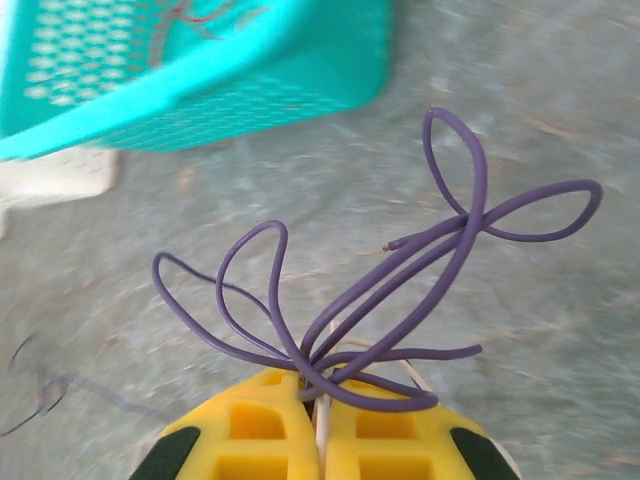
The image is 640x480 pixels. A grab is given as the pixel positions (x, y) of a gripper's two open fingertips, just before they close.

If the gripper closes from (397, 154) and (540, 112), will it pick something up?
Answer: No

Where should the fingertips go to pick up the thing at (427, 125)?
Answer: [[416, 190], [512, 74]]

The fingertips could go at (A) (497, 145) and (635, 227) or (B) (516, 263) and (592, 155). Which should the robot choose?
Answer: B

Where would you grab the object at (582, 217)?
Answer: [[508, 283], [604, 134]]

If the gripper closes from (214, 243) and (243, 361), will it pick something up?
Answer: No

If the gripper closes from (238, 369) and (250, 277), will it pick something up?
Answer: Yes

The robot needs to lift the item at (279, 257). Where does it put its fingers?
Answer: [[226, 232], [259, 353]]

